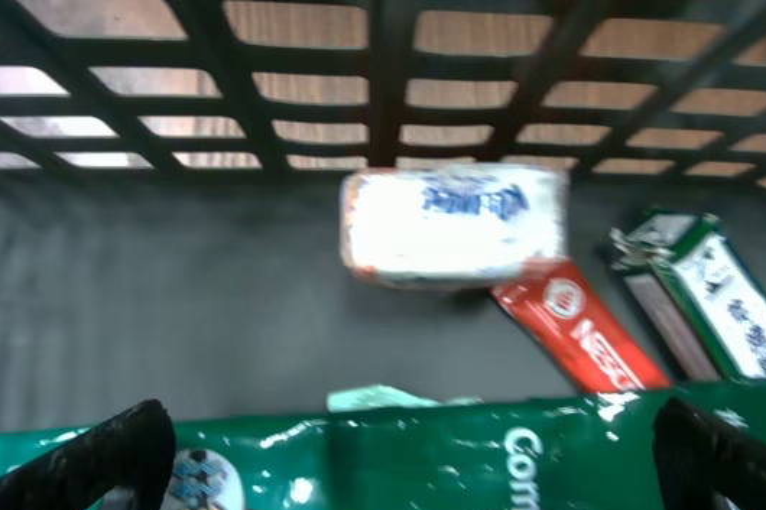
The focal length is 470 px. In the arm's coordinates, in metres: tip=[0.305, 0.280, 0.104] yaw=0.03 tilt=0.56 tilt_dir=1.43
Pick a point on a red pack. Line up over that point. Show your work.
Red pack: at (551, 302)
Where the gripper would land: (389, 369)
Error right in the picture: about 0.062 m
Error up in the picture: about 0.025 m
Picture right, in the arm's axes = (cos(yaw), sin(yaw)) = (cos(0.03), sin(0.03)) = (1.000, 0.030)
Picture up, in the arm's axes = (-sin(yaw), cos(yaw)) = (-0.030, 1.000)
Move = error right * picture right + error up * picture up = 0.062 * (1.000, 0.030) + 0.025 * (-0.030, 1.000) = (0.061, 0.027) m
New position = tip + move = (0.305, 0.280) + (0.061, 0.027) = (0.366, 0.307) m
Length of the move = sqrt(0.061^2 + 0.027^2) = 0.067 m
Already lined up (within 0.02 m)? 0.067 >= 0.02, so no
